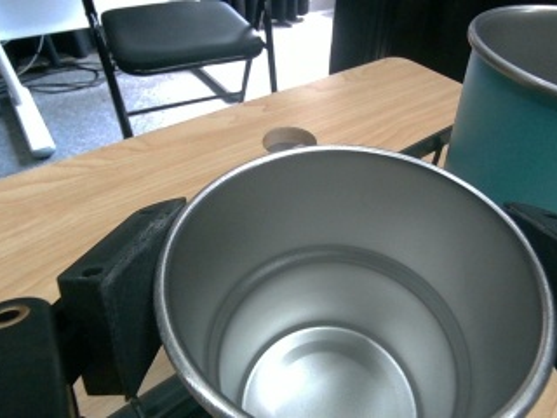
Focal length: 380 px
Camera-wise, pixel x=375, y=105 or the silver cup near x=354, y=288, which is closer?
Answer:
silver cup near x=354, y=288
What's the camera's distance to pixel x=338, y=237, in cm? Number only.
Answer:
10.1
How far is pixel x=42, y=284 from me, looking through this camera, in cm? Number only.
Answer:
23.5
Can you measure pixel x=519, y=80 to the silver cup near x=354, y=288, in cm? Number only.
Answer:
7.1
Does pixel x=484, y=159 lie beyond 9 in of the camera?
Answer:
No.
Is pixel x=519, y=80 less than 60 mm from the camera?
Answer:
No.
